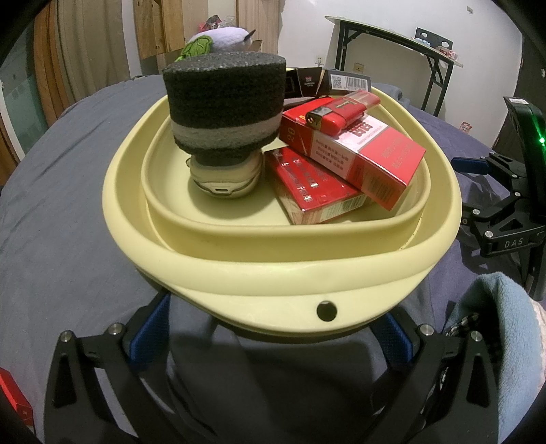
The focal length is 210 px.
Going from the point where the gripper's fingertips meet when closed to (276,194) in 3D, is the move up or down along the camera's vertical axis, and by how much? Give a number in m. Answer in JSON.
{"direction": "up", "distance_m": 0.058}

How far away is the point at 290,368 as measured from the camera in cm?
8.4

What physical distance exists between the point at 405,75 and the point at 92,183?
212.9 centimetres

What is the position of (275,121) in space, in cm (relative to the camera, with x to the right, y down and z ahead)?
(0.2, -5.5, 9.8)

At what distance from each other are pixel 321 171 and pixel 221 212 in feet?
0.221

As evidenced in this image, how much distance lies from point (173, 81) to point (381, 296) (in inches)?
4.79

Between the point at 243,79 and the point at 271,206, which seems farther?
the point at 271,206

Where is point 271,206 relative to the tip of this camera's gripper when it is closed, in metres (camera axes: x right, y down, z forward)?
(0.000, -0.050, 0.006)

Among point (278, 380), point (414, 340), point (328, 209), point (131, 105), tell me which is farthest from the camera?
point (131, 105)

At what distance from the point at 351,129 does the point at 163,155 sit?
138 mm

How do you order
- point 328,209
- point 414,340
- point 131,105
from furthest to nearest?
point 131,105 > point 328,209 > point 414,340

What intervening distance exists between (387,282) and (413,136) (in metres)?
0.147

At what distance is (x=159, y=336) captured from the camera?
7.7 cm

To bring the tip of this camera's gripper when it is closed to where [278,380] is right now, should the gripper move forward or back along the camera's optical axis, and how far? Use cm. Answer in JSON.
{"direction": "back", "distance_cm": 5.0}

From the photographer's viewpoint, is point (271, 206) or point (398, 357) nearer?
point (398, 357)

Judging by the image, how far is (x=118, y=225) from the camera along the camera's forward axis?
0.269 feet

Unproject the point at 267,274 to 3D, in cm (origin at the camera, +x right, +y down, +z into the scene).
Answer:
(-0.1, 1.4, 6.6)

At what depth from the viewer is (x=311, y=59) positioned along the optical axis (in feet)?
4.790

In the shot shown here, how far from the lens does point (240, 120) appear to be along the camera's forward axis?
86mm

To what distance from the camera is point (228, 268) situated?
6.8 centimetres

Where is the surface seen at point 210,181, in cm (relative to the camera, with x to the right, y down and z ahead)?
(-3.7, -2.9, 12.2)

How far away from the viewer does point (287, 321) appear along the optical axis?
0.204 feet

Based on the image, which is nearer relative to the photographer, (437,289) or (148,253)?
(148,253)

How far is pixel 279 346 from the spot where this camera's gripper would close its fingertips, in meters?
0.046

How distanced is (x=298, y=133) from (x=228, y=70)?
2.41 inches

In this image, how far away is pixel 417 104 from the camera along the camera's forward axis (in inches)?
51.23

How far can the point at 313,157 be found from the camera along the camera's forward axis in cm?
12.0
